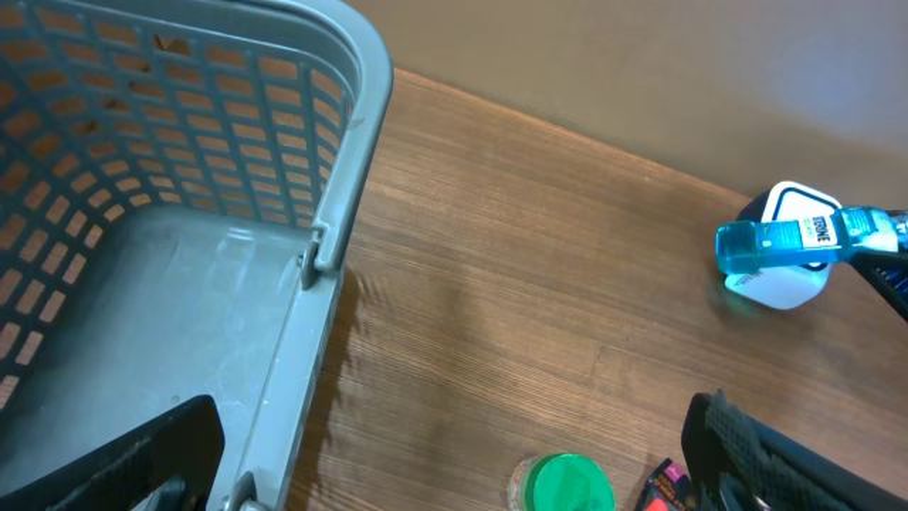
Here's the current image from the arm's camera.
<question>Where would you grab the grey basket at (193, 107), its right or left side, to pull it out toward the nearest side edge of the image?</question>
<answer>Left</answer>
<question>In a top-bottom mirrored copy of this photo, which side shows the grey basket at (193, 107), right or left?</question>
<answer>Left</answer>
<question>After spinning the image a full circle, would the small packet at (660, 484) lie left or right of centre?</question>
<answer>Right</answer>
